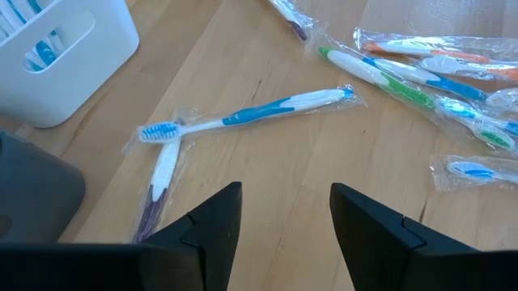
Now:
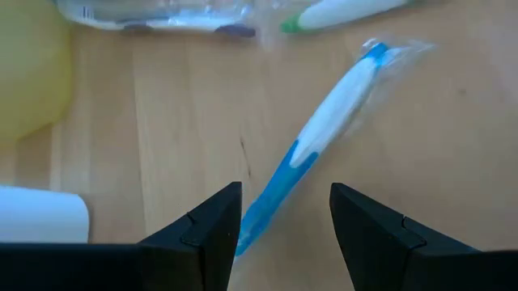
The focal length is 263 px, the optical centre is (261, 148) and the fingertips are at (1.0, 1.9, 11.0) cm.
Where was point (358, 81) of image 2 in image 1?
[332, 95]
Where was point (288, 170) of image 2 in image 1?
[277, 106]
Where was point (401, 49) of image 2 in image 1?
[356, 98]
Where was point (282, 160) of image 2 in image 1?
[276, 101]
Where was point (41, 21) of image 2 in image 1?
out of view
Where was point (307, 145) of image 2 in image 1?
[292, 102]
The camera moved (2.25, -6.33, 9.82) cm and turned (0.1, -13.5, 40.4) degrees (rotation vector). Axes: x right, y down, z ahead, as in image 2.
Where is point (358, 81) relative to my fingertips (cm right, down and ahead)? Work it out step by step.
Same point in image 1: (332, 95)
Lens distortion: small
Corrected for the turn = (332, 95) rotated by (-0.1, 13.5, -40.4) degrees = (341, 34)
Shift in y = 34 - 81 = -47 px
Pixels from centre = 34 - 148 = -114 px
Depth = (focal length * move down - pixels from centre * move ahead) / shift = (263 * (-6.33) - (-114) * 9.82) / (-47) = (-1664.79 - (-1119.48)) / (-47) = -545.31 / (-47) = 11.6 cm
Right of the camera = (x - centre x) * depth / focal length = (358 - 261) * 11.6 / 263 = 4.3 cm
Down from the camera = (y - centre y) * depth / focal length = (81 - 148) * 11.6 / 263 = -3.0 cm
From the fingertips = (right, down, depth) - fingertips = (4.3, -3.0, 11.6) - (1.0, 1.9, 11.0) = (3.3, -4.9, 0.6) cm
If I closed now, would that point be between the fingertips? no
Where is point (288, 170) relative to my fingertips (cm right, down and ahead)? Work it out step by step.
Same point in image 1: (277, 106)
Lens distortion: small
Corrected for the turn = (277, 106) rotated by (-0.1, 13.5, -40.4) degrees = (304, 84)
Shift in y = 84 - 170 = -86 px
Pixels from centre = 84 - 148 = -64 px
Depth = (focal length * move down - pixels from centre * move ahead) / shift = (263 * (-6.33) - (-64) * 9.82) / (-86) = (-1664.79 - (-628.48)) / (-86) = -1036.31 / (-86) = 12.1 cm
Right of the camera = (x - centre x) * depth / focal length = (288 - 261) * 12.1 / 263 = 1.2 cm
Down from the camera = (y - centre y) * depth / focal length = (170 - 148) * 12.1 / 263 = 1.0 cm
From the fingertips = (right, down, depth) - fingertips = (1.2, 1.0, 12.1) - (1.0, 1.9, 11.0) = (0.2, -0.9, 1.1) cm
If I closed now, would that point be between the fingertips? maybe
